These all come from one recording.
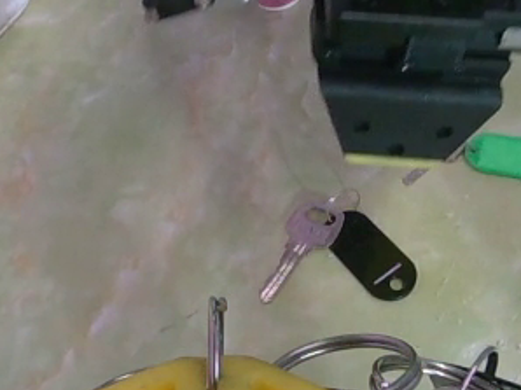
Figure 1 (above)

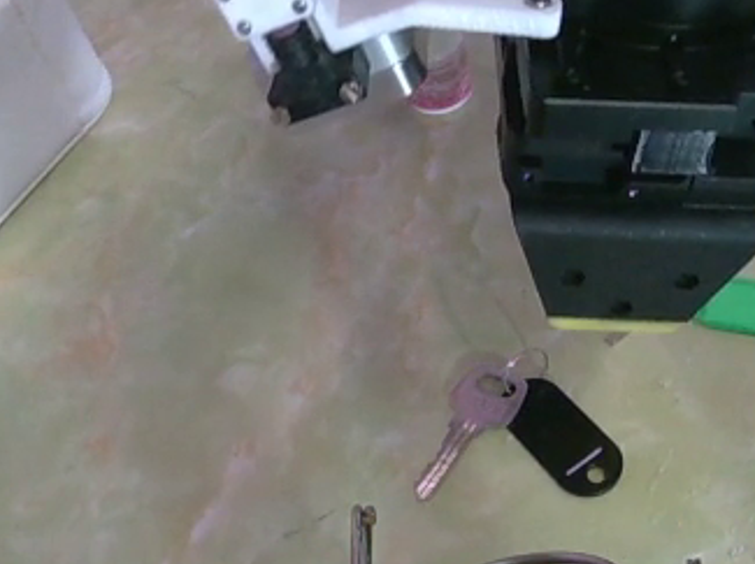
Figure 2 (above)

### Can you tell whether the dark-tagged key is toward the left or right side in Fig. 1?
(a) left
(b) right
(b) right

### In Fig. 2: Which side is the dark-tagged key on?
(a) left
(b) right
(b) right

